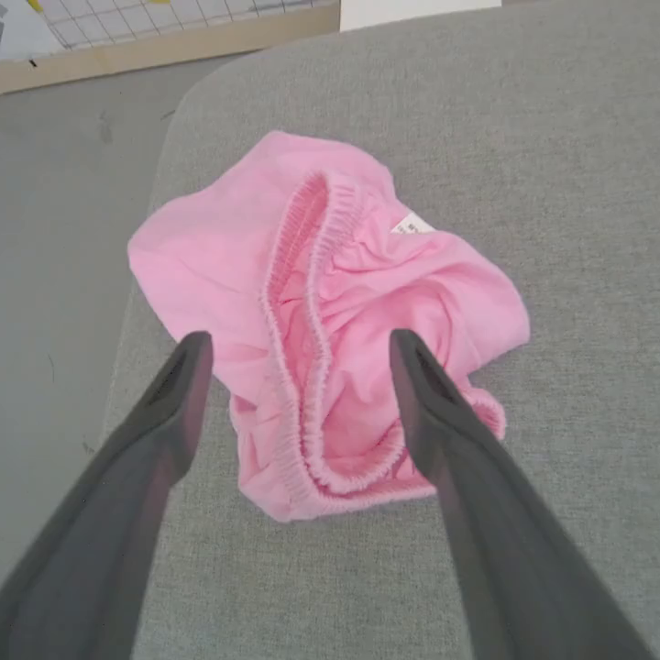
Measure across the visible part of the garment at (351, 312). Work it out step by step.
Real span ≈ 11.8 cm
Edges: (230, 395), (460, 238)
Span in pixels = sqrt((460 - 230)^2 + (395 - 238)^2) = 278 px
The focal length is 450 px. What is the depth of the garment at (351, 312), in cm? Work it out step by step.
Distance from the camera = focal length * real span / span in pixels = 450 * 11.8 / 278 = 19.1 cm
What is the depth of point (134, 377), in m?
0.269
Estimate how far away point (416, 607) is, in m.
0.179
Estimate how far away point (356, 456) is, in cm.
16.9
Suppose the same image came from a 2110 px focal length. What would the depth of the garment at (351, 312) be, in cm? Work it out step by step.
Distance from the camera = focal length * real span / span in pixels = 2110 * 11.8 / 278 = 89.6 cm
